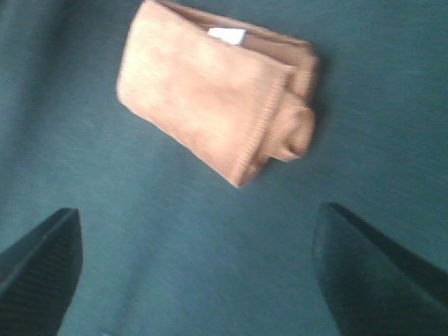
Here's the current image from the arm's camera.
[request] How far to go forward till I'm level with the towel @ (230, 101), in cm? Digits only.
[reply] 20.5
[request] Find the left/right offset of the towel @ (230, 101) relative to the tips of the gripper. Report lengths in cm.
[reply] right by 3.3
